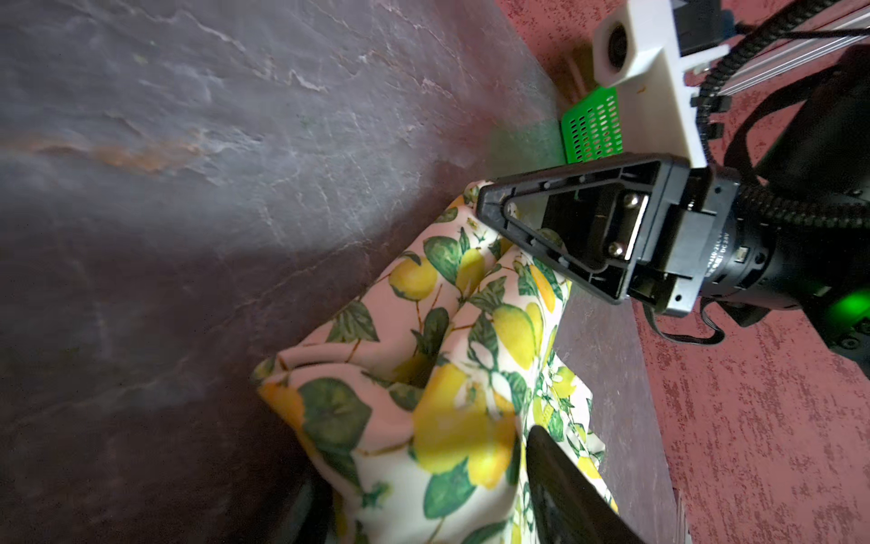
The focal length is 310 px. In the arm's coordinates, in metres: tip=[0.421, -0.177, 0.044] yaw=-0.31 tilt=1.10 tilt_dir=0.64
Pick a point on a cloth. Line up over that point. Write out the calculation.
Cloth: pixel (394, 443)
Going straight down, the gripper lands at: (429, 446)
Error right in the picture ≈ -0.027 m
Error up in the picture ≈ 0.005 m
Picture right, in the arm's axes = (cos(yaw), sin(yaw)) = (cos(-0.31), sin(-0.31)) = (0.952, -0.305)
Picture up, in the arm's axes = (-sin(yaw), cos(yaw)) = (0.305, 0.952)
Move = error right * picture right + error up * picture up = -0.027 * (0.952, -0.305) + 0.005 * (0.305, 0.952) = (-0.024, 0.013) m
Target = tip + move = (0.421, -0.177) + (-0.024, 0.013) = (0.397, -0.164) m
Length of the move = sqrt((-0.024)^2 + 0.013^2) = 0.027 m
Already lined up (within 0.02 m)? 0.027 >= 0.02, so no
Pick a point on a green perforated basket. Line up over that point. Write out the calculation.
Green perforated basket: pixel (590, 121)
Going straight down, the gripper lands at: (429, 446)
Error right in the picture ≈ 0.299 m
Error up in the picture ≈ 0.323 m
Picture right, in the arm's axes = (cos(yaw), sin(yaw)) = (cos(-0.31), sin(-0.31)) = (0.952, -0.305)
Picture up, in the arm's axes = (-sin(yaw), cos(yaw)) = (0.305, 0.952)
Move = error right * picture right + error up * picture up = 0.299 * (0.952, -0.305) + 0.323 * (0.305, 0.952) = (0.383, 0.216) m
Target = tip + move = (0.421, -0.177) + (0.383, 0.216) = (0.804, 0.039) m
Length of the move = sqrt(0.383^2 + 0.216^2) = 0.440 m
Already lined up (within 0.02 m)? 0.440 >= 0.02, so no
